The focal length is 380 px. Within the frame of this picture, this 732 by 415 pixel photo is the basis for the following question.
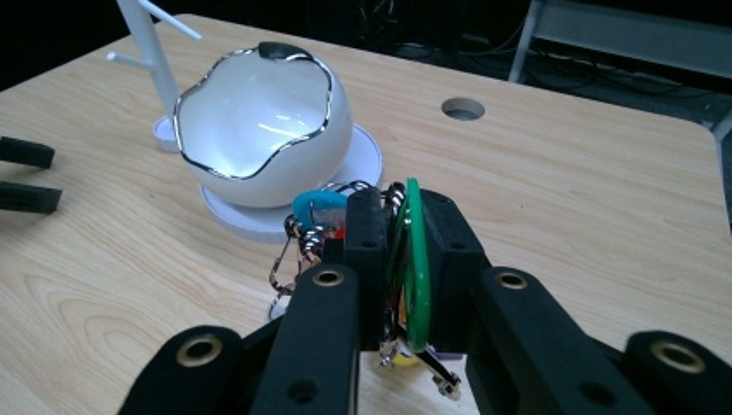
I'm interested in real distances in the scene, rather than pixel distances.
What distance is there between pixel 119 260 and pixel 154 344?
8.8 cm

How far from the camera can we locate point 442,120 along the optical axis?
0.419 meters

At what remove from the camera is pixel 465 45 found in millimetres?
2004

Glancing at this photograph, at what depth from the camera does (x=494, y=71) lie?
180.3cm

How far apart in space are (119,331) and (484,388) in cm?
27.2

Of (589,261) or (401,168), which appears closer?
(589,261)

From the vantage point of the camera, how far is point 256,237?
302mm

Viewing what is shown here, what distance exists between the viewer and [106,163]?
1.246 feet

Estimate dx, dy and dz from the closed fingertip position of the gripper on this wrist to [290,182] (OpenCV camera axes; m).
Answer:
(-0.061, -0.024, 0.151)

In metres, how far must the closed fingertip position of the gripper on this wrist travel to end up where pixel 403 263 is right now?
0.020

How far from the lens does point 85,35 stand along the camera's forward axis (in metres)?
0.907

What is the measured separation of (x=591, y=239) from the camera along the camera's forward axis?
0.301 meters

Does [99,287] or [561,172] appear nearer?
[99,287]

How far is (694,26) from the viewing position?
4.170 feet

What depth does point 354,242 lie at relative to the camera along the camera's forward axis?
80 mm

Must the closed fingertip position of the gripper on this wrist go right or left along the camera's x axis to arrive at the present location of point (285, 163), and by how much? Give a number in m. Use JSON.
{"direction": "left", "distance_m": 0.062}

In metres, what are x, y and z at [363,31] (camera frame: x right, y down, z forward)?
(-0.009, -0.810, 1.732)

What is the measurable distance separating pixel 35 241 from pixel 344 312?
1.214 ft

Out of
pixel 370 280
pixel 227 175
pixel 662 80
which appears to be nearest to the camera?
pixel 370 280

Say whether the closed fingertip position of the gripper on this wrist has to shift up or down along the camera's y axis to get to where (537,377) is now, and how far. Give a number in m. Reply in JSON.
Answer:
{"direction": "down", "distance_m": 0.017}

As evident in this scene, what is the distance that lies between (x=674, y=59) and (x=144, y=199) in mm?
1751

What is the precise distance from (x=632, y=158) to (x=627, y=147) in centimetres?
1.7

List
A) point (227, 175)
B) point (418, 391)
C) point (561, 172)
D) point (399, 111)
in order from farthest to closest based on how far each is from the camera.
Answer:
1. point (399, 111)
2. point (561, 172)
3. point (227, 175)
4. point (418, 391)

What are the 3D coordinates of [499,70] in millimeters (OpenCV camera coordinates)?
(651, -663, 1810)

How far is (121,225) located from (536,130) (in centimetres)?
41.3

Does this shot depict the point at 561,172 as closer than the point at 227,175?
No

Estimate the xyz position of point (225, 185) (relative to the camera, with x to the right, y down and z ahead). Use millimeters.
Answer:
(-98, -15, 261)
